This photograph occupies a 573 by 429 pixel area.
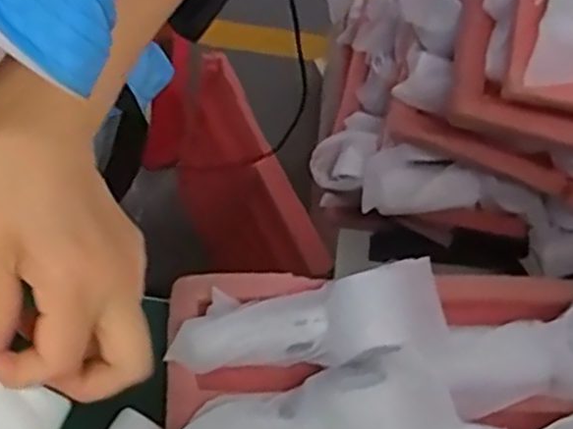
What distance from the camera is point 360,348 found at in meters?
0.491

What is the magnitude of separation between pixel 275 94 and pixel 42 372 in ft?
3.667

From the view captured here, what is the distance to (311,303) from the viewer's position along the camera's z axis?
0.504 metres

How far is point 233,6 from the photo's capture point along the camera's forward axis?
150.2cm

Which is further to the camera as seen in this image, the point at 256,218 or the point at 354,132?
the point at 256,218

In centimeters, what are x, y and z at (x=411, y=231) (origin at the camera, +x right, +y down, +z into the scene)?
(14.5, 2.1, 84.8)

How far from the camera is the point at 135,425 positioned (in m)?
0.501

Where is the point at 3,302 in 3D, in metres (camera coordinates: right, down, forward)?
(-0.120, 0.037, 0.290)

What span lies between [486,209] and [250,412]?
1.301 ft

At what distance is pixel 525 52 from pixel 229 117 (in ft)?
1.700

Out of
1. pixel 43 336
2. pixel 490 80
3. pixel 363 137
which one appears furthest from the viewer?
pixel 363 137

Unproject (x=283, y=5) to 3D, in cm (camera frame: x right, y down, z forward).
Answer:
(-0.9, -41.0, 145.5)

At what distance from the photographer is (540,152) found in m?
0.676

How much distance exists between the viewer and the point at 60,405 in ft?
1.032

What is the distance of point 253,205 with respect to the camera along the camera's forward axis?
1040 mm

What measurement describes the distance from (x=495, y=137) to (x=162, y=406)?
15.39 inches

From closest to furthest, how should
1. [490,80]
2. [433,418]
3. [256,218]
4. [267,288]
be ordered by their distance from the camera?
[433,418] → [267,288] → [490,80] → [256,218]

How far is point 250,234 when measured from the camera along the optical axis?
106.5cm

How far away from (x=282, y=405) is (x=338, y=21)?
1.986 ft

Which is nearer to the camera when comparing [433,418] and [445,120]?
[433,418]

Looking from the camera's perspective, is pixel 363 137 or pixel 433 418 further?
pixel 363 137

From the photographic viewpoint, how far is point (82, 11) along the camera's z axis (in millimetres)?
202

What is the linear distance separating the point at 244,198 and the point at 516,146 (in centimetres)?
46.9
